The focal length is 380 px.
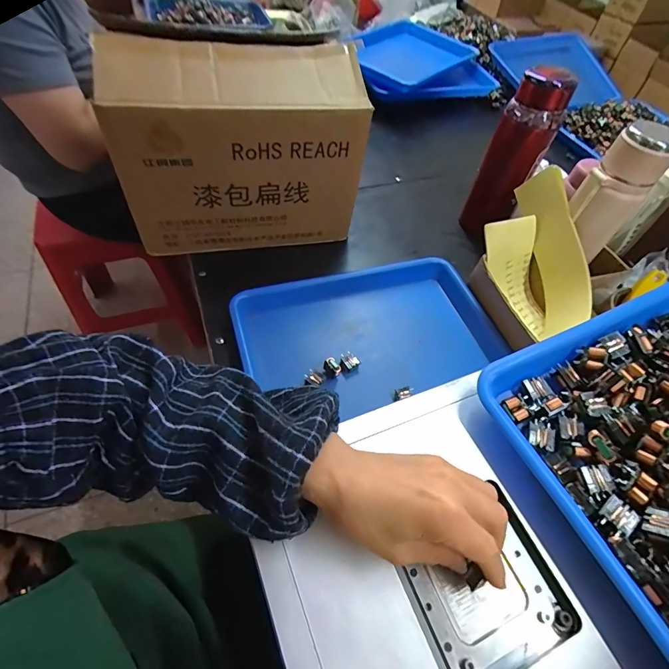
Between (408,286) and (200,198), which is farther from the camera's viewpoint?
(408,286)

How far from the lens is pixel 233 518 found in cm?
22.3

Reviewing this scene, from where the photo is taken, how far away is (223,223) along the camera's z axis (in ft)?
1.78

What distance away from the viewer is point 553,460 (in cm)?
28.0

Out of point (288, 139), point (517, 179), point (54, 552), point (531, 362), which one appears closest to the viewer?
point (54, 552)

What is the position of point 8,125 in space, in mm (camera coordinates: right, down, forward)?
(-523, -336, 604)

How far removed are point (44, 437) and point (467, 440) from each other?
0.928 feet

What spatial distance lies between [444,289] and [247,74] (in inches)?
15.97

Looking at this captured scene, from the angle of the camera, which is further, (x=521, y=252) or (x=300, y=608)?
(x=521, y=252)

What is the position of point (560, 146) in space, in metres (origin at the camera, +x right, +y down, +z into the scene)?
(0.531, -0.442, 0.885)

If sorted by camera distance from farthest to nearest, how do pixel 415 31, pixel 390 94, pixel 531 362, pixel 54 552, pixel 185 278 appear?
pixel 415 31 → pixel 185 278 → pixel 390 94 → pixel 531 362 → pixel 54 552

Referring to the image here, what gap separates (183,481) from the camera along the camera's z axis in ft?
0.79

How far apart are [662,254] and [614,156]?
0.18 metres

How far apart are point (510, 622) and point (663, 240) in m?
0.52

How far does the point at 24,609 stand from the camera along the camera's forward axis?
0.590ft

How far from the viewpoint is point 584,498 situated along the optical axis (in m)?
0.26

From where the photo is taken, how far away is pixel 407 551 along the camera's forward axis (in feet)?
0.71

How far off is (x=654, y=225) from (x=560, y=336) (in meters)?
0.36

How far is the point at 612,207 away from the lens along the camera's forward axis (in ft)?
1.50

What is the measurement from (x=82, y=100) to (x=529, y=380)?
748mm

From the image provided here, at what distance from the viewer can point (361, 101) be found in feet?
1.53

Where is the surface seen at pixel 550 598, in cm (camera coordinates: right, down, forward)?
(14.3, 17.5, 25.0)

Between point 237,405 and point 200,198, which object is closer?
point 237,405
